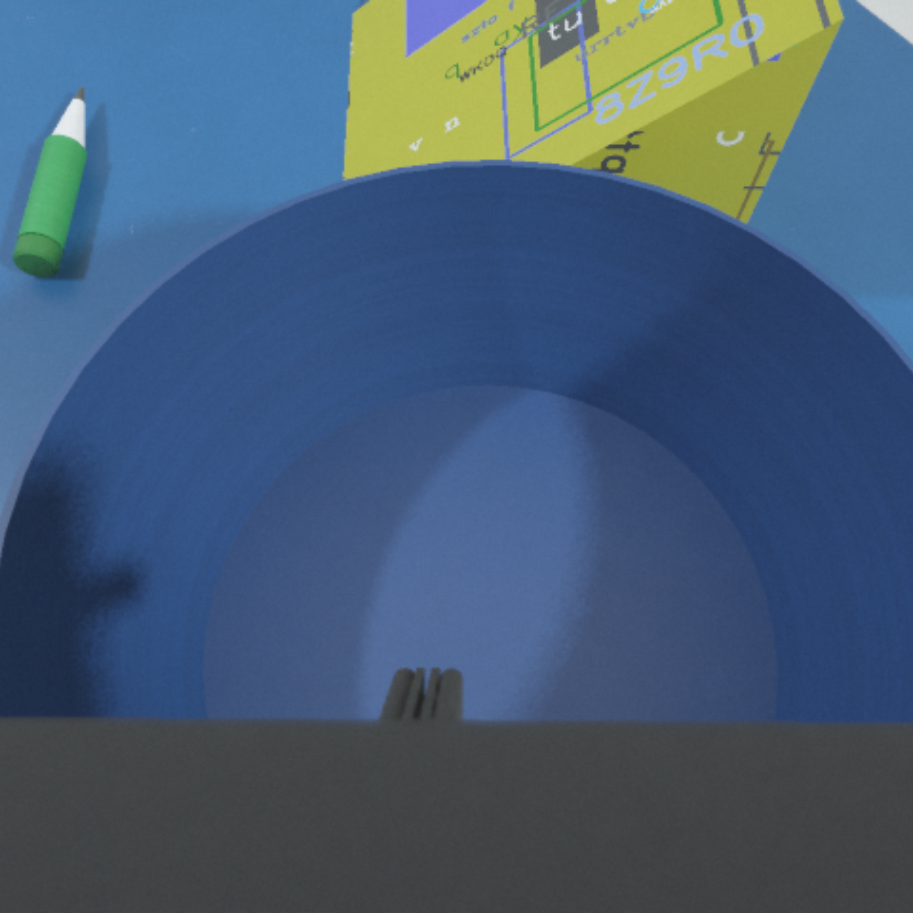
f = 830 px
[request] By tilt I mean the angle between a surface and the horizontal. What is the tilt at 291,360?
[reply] 73°
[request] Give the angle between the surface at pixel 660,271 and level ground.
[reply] 77°
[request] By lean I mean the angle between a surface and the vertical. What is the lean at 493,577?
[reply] 90°
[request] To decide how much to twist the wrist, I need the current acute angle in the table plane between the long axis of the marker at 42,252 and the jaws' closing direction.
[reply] 88°
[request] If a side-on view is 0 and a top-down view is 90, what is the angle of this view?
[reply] 64°
